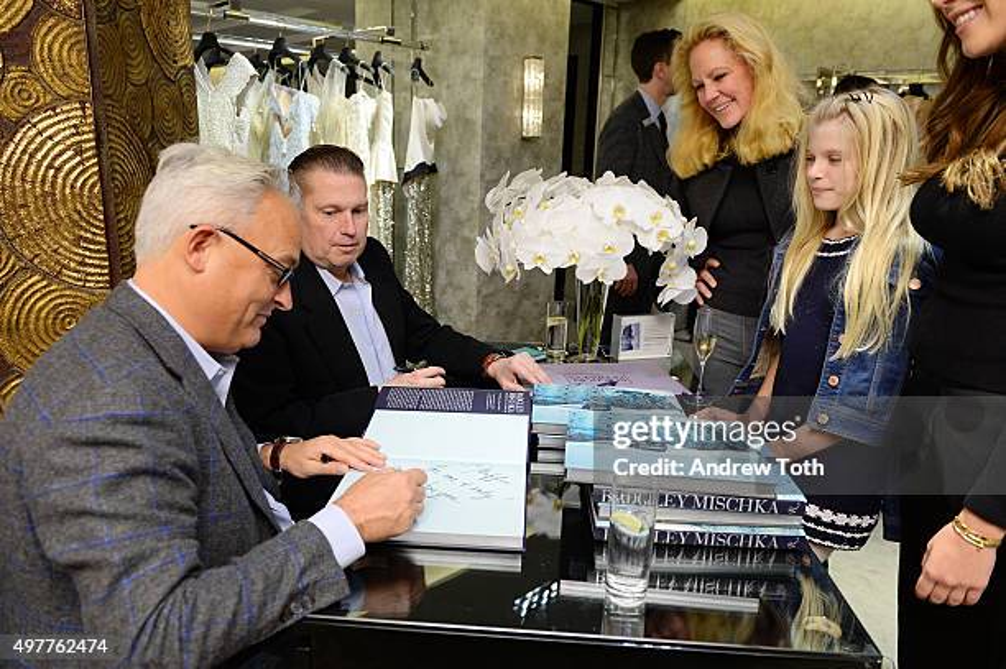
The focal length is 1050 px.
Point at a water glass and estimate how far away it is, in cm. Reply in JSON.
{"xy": [630, 546], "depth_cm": 137.3}
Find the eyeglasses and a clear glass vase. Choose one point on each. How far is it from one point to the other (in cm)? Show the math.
Eyeglasses: pixel (260, 253), depth: about 144.1 cm
Clear glass vase: pixel (590, 318), depth: about 243.6 cm
Difference across the image: about 54.1 cm
Depth difference = 243.6 - 144.1 = 99.5 cm
Straight-line distance = sqrt(difference across the image^2 + depth difference^2) = sqrt(54.1^2 + 99.5^2) = 113.3 cm
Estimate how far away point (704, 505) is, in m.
1.479
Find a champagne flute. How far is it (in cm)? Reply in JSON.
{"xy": [702, 349], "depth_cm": 228.9}
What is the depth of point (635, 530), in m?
1.368
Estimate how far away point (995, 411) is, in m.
1.642
